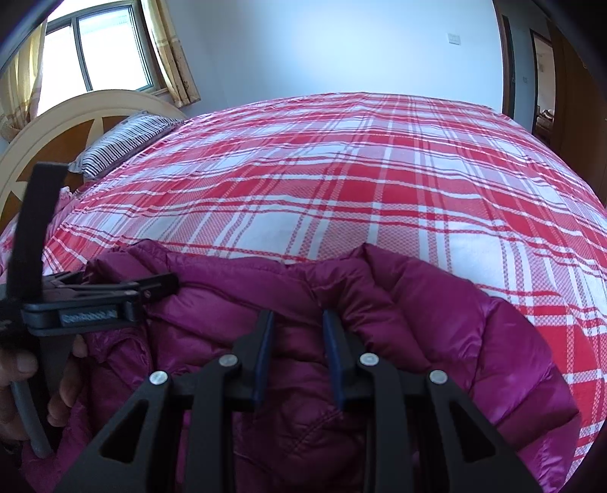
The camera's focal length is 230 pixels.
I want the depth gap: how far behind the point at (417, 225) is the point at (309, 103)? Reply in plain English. 453 mm more distance.
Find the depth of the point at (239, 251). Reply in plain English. About 167 mm from the camera.
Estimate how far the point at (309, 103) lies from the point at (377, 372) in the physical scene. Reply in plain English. I'd say 747 mm.
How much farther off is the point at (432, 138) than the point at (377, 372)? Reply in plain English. Around 208 mm, I think.
